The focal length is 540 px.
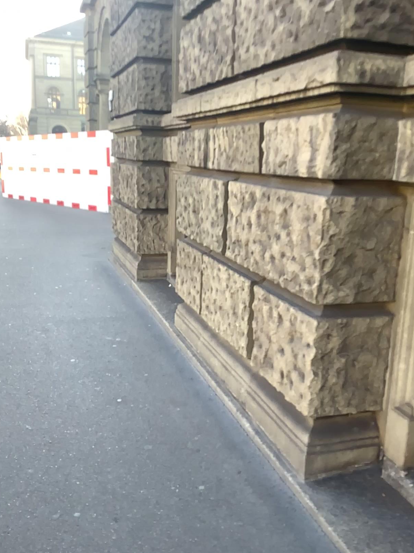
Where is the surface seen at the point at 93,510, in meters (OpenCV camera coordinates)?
(-0.48, 0.97, 2.26)

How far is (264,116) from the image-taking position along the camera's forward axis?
2696 mm

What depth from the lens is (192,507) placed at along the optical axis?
7.48 ft

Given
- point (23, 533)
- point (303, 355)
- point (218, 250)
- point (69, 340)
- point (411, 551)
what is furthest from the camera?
point (69, 340)

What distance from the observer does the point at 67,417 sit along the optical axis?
9.97 ft

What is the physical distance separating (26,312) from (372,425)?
137 inches

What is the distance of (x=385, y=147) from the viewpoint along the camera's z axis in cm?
213

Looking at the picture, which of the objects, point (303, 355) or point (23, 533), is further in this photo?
point (303, 355)

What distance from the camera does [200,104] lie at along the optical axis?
140 inches

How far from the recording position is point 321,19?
211 centimetres

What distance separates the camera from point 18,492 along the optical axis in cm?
237

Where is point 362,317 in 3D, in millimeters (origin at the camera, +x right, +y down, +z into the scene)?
(659, 173, 2307)

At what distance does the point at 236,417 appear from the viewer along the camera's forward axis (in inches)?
119

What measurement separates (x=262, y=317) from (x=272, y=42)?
4.31 ft

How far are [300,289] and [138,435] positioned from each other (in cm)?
120

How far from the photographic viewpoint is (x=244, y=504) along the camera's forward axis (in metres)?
2.29

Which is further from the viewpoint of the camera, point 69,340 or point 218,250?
point 69,340

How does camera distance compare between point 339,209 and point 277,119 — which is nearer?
point 339,209

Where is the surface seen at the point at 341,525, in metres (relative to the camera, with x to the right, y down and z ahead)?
(0.53, 0.97, 2.12)

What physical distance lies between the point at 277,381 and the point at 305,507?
0.59m

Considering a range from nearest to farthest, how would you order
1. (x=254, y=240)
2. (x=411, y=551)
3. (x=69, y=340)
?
1. (x=411, y=551)
2. (x=254, y=240)
3. (x=69, y=340)

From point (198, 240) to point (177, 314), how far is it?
839 millimetres

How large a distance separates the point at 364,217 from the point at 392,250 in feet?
0.66
